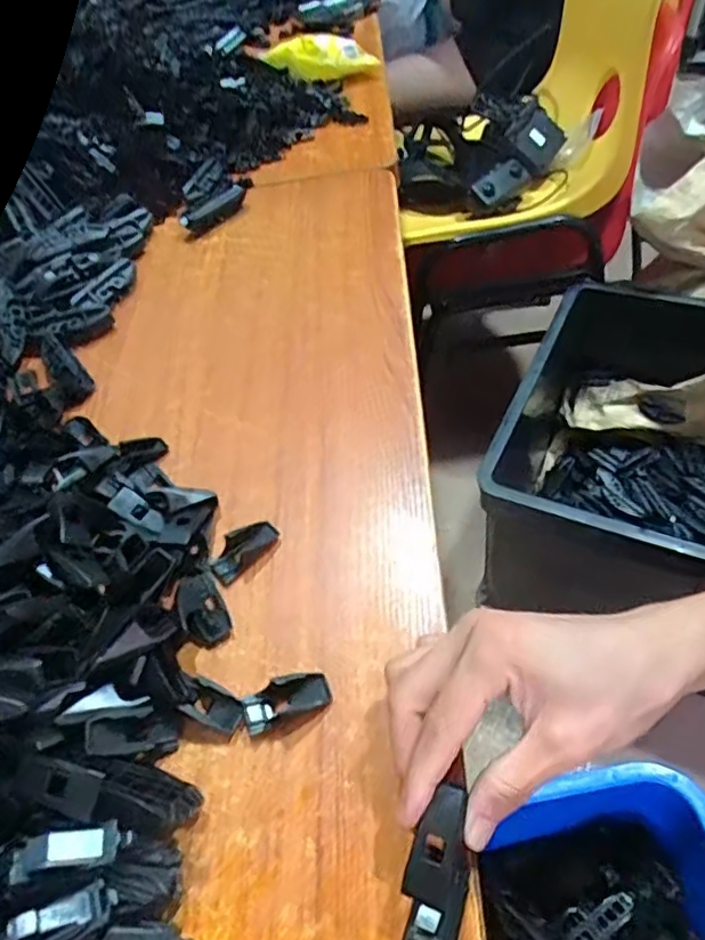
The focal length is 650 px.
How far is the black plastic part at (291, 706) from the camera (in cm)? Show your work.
Endpoints: (243, 719), (328, 683)
True size ≈ 4.4 cm
Size in the image = √((328 − 243)² + (719 − 683)²) = 92 px
Depth = focal length × true size / size in the image = 650 × 4.4 / 92 = 31.1 cm
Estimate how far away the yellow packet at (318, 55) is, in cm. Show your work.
Endpoints: (257, 58), (377, 58)
True size ≈ 14.9 cm
Size in the image = 377 − 257 = 120 px
Depth = focal length × true size / size in the image = 650 × 14.9 / 120 = 80.7 cm
